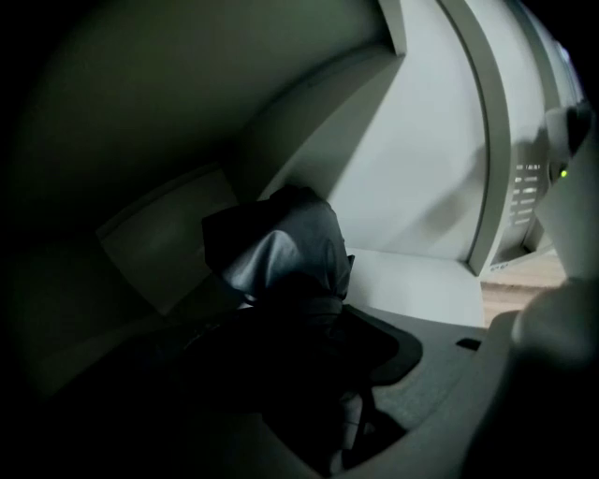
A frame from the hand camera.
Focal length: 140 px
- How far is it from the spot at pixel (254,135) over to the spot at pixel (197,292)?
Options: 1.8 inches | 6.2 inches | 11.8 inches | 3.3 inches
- 11.8 inches
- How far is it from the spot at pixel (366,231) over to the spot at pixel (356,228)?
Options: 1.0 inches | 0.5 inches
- 0.5 inches
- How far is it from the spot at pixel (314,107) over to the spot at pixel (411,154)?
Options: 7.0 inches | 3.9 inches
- 3.9 inches
